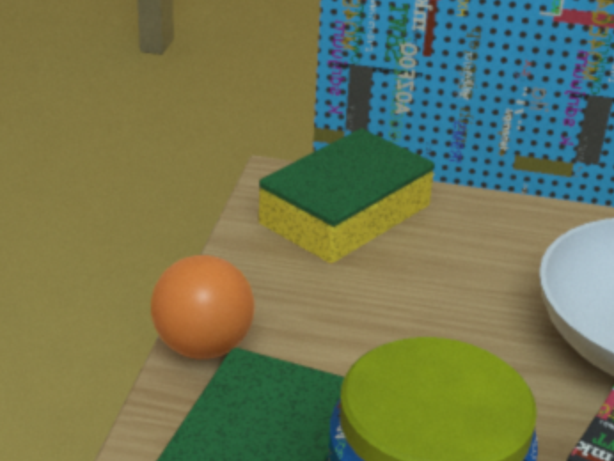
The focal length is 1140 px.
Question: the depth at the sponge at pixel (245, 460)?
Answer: The depth is 52.8 cm.

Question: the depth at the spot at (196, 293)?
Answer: The depth is 59.2 cm.

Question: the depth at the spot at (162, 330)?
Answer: The depth is 60.3 cm.

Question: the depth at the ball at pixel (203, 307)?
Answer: The depth is 59.1 cm.

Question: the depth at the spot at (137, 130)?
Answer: The depth is 269.3 cm.

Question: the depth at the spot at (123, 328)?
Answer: The depth is 207.2 cm.

